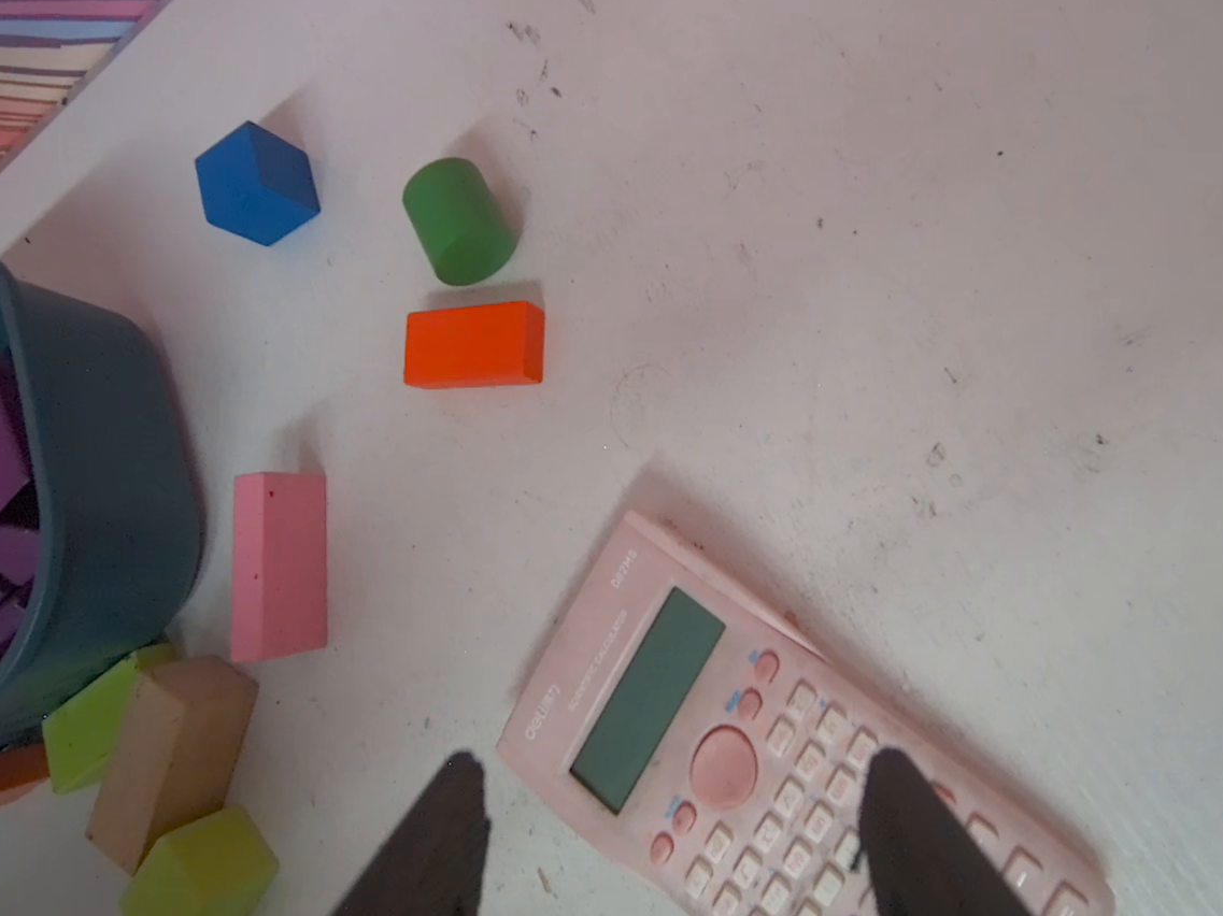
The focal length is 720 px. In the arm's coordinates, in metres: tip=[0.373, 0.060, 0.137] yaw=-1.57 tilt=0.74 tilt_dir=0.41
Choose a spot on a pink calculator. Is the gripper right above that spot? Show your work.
Pink calculator: pixel (799, 745)
Where the gripper would land: (817, 664)
Error right in the picture ≈ -0.006 m
Error up in the picture ≈ -0.020 m
Picture right, in the arm's axes = (cos(yaw), sin(yaw)) = (cos(-1.57), sin(-1.57)) = (0.001, -1.000)
Picture up, in the arm's axes = (-sin(yaw), cos(yaw)) = (1.000, 0.001)
Move = error right × picture right + error up × picture up = -0.006 × (0.001, -1.000) + (-0.020) × (1.000, 0.001) = (-0.020, 0.006) m
Goal = tip + move = (0.373, 0.060) + (-0.020, 0.006) = (0.353, 0.066) m
Length of the move = √((-0.020)² + 0.006²) = 0.021 m
Lined up (within 0.02 m)? 0.021 ≥ 0.02, so no
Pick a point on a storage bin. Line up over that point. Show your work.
Storage bin: pixel (111, 466)
Where the gripper would land: (817, 664)
Error right in the picture ≈ -0.256 m
Error up in the picture ≈ 0.054 m
Picture right, in the arm's axes = (cos(yaw), sin(yaw)) = (cos(-1.57), sin(-1.57)) = (0.001, -1.000)
Picture up, in the arm's axes = (-sin(yaw), cos(yaw)) = (1.000, 0.001)
Move = error right × picture right + error up × picture up = -0.256 × (0.001, -1.000) + 0.054 × (1.000, 0.001) = (0.054, 0.256) m
Goal = tip + move = (0.373, 0.060) + (0.054, 0.256) = (0.427, 0.316) m
Length of the move = √(0.054² + 0.256²) = 0.262 m
Lined up to begin with (within 0.02 m)? 0.262 ≥ 0.02, so no
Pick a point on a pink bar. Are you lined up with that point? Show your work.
Pink bar: pixel (278, 562)
Where the gripper would land: (817, 664)
Error right in the picture ≈ -0.189 m
Error up in the picture ≈ 0.022 m
Picture right, in the arm's axes = (cos(yaw), sin(yaw)) = (cos(-1.57), sin(-1.57)) = (0.001, -1.000)
Picture up, in the arm's axes = (-sin(yaw), cos(yaw)) = (1.000, 0.001)
Move = error right × picture right + error up × picture up = -0.189 × (0.001, -1.000) + 0.022 × (1.000, 0.001) = (0.022, 0.189) m
Goal = tip + move = (0.373, 0.060) + (0.022, 0.189) = (0.395, 0.249) m
Length of the move = √(0.022² + 0.189²) = 0.190 m
Lined up (within 0.02 m)? 0.190 ≥ 0.02, so no
